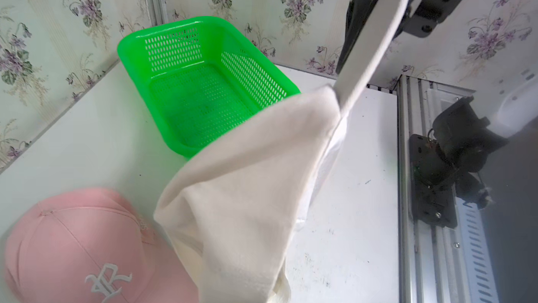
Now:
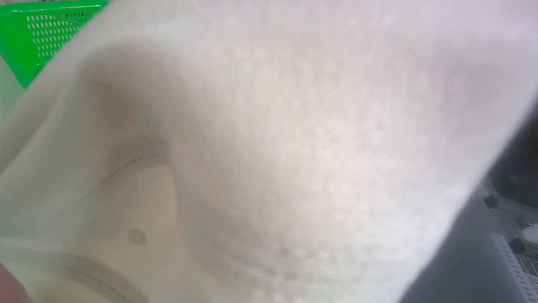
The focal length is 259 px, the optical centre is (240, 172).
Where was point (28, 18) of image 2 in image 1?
[146, 41]
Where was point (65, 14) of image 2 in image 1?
[172, 33]
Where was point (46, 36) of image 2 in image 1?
[158, 53]
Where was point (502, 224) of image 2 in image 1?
out of view
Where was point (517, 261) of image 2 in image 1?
out of view
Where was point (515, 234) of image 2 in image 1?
out of view
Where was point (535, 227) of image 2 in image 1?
out of view
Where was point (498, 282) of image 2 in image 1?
out of view
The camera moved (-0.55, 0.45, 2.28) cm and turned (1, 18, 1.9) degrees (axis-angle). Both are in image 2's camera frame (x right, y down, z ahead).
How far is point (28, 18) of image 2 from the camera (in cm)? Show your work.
In image 1: (146, 41)
Lens distortion: small, but non-square pixels can throw off triangulation
Depth ≈ 47.4 cm
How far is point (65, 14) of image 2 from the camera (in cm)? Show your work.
In image 1: (172, 33)
Lens distortion: small, but non-square pixels can throw off triangulation
Depth ≈ 51.2 cm
